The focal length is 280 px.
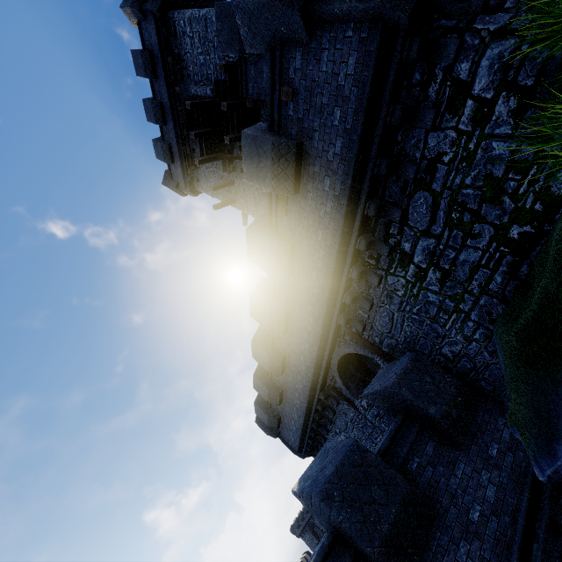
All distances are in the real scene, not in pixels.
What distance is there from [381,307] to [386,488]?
454 centimetres

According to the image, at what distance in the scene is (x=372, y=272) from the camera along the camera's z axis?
312 inches

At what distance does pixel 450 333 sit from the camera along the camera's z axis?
7.25 meters

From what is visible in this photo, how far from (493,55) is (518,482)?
801cm

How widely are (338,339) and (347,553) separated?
6243mm

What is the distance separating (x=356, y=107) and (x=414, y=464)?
25.0ft

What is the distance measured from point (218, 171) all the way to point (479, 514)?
1912 cm

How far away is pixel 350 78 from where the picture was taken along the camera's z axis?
5.66 metres

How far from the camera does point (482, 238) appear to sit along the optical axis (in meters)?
5.78

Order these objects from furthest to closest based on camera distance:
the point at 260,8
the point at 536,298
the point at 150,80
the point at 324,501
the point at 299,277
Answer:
the point at 150,80 > the point at 299,277 > the point at 260,8 > the point at 324,501 > the point at 536,298

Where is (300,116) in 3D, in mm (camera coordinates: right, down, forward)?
(478, -3985, 6801)

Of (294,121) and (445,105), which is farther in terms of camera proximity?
(294,121)

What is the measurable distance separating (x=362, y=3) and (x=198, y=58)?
1372 cm

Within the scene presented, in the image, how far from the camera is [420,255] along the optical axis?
22.5 feet

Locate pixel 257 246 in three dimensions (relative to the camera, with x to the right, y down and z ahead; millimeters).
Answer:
(-791, -1178, 9547)

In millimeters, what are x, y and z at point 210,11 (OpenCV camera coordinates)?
(-3351, -12758, 13320)

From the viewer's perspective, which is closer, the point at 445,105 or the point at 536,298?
the point at 536,298

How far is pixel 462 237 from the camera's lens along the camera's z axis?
6027mm

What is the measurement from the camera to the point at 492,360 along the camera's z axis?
268 inches

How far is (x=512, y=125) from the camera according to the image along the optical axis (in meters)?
4.72

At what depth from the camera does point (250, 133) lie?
24.6 feet

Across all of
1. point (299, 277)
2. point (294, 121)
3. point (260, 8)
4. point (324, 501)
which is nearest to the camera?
point (324, 501)
